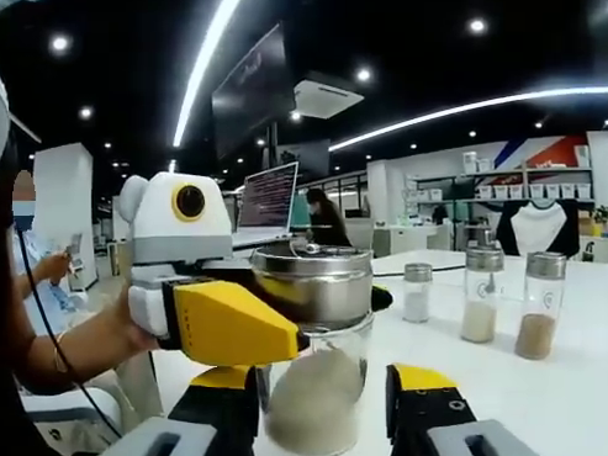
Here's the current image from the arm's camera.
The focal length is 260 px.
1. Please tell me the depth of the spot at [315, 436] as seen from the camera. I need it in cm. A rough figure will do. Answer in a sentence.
The scene depth at the spot at [315, 436] is 7 centimetres.
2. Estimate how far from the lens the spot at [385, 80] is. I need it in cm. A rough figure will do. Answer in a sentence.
From where the picture was taken, the spot at [385, 80] is about 315 centimetres away.
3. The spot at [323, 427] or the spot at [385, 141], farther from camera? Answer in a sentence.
Of the spot at [323, 427] and the spot at [385, 141], the one sitting further away is the spot at [385, 141].
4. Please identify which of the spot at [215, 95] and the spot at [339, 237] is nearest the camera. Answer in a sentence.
In this photo, of the spot at [215, 95] and the spot at [339, 237], the one closer to the camera is the spot at [215, 95].
